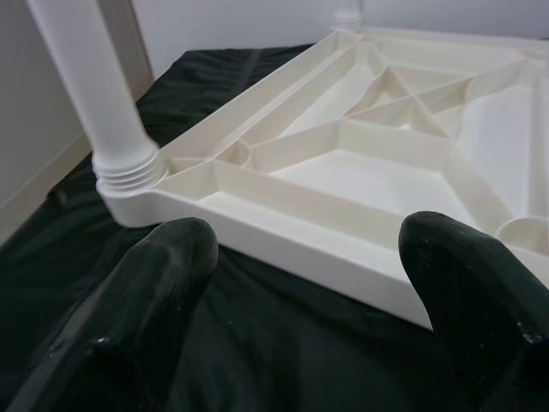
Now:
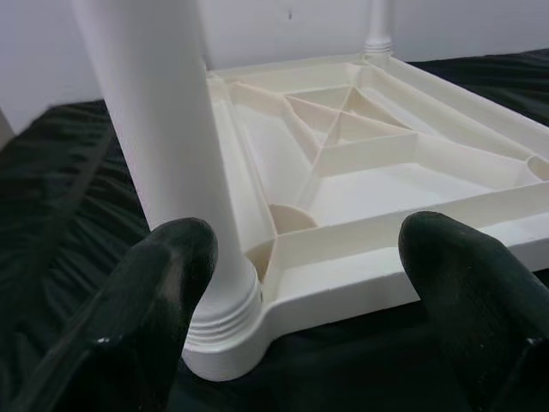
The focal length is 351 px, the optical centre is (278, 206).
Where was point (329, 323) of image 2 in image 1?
hidden
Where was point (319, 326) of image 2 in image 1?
hidden
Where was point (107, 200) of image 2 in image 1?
hidden
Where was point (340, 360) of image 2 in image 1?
hidden
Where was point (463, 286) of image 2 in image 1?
on the gripper
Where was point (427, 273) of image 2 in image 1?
on the gripper
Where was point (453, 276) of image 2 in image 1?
on the gripper
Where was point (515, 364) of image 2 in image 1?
on the gripper
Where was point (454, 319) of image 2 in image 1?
on the gripper
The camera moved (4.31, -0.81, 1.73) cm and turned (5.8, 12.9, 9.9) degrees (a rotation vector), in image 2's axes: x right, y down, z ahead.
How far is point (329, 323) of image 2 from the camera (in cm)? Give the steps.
Same point in image 1: hidden, so can't triangulate
Depth ≈ 21.5 cm
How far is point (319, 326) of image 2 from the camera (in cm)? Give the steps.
Same point in image 1: hidden, so can't triangulate
Depth ≈ 21.4 cm
